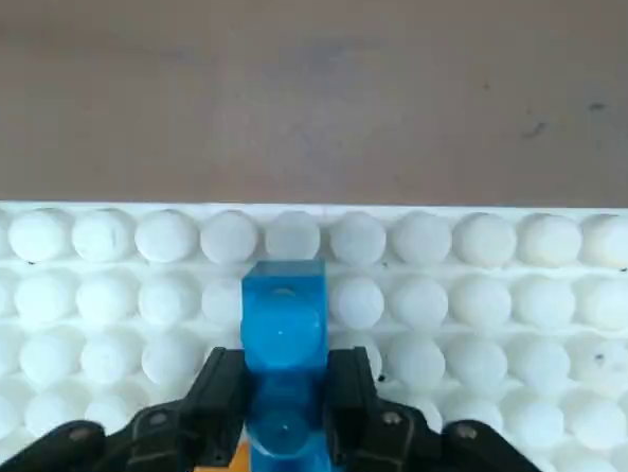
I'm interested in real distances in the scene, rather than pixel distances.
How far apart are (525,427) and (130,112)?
0.269 meters

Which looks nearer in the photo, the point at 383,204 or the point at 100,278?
the point at 100,278

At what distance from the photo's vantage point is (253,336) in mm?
127

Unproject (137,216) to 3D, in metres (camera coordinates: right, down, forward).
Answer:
(-0.090, -0.010, 0.208)

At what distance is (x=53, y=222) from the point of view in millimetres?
199

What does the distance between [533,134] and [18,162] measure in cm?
29.0

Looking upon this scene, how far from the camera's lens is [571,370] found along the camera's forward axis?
20.7cm

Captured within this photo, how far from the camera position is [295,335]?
0.413 ft

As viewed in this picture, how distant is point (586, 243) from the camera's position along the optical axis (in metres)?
0.199

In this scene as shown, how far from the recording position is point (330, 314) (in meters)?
0.207

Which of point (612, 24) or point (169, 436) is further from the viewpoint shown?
point (612, 24)

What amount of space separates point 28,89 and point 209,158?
0.352 feet

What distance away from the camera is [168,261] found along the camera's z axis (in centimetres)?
20.1

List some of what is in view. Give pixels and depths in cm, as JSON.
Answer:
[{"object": "blue block", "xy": [283, 330], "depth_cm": 12.6}]

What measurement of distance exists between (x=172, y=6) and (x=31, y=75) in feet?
0.287

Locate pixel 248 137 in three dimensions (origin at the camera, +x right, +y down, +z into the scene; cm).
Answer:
(-3.6, -5.5, 22.8)

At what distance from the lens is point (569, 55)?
221mm

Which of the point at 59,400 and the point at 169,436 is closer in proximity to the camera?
the point at 169,436
